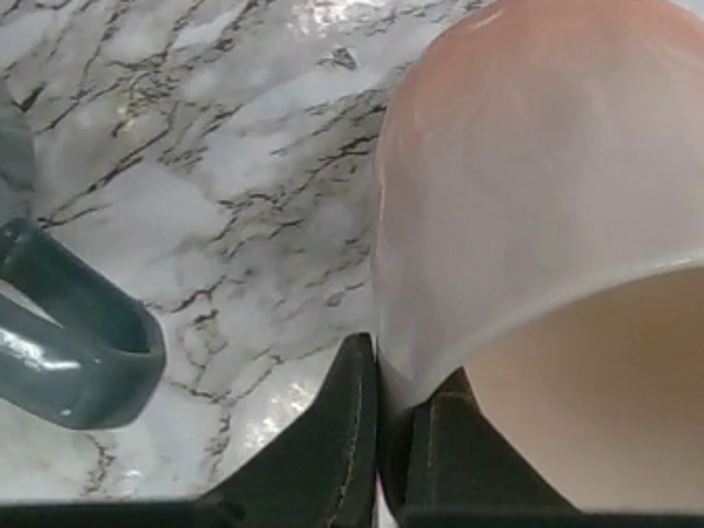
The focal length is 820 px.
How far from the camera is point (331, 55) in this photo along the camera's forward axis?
0.235 metres

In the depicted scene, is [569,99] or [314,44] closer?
[569,99]

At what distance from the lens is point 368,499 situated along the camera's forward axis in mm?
82

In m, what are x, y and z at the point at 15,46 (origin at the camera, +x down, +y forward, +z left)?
(-0.057, 0.224, 0.088)

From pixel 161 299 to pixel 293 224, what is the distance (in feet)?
0.140

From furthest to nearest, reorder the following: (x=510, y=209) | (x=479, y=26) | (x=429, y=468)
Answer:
1. (x=479, y=26)
2. (x=510, y=209)
3. (x=429, y=468)

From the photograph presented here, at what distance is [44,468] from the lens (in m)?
0.243

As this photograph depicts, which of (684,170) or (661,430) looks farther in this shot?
(661,430)

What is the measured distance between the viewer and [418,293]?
0.390 feet

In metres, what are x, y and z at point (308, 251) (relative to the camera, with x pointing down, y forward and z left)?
(-0.004, 0.243, 0.012)

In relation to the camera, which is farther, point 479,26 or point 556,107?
point 479,26

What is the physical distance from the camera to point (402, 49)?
0.237 metres

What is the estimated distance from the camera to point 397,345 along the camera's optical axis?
4.70 inches

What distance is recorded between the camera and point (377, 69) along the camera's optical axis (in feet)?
0.779

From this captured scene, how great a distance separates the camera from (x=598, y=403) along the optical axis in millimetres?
166

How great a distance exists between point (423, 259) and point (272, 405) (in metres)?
0.139

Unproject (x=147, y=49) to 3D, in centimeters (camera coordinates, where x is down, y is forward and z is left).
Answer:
(-5.8, 22.9, 5.5)

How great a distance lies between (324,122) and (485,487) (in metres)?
0.170

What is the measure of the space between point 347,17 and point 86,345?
0.431ft

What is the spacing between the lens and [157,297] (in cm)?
24.0

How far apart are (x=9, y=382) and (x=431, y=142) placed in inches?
3.11

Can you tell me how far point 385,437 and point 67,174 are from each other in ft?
0.532

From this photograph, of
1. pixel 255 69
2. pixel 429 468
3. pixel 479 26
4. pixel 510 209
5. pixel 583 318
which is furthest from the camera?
pixel 255 69
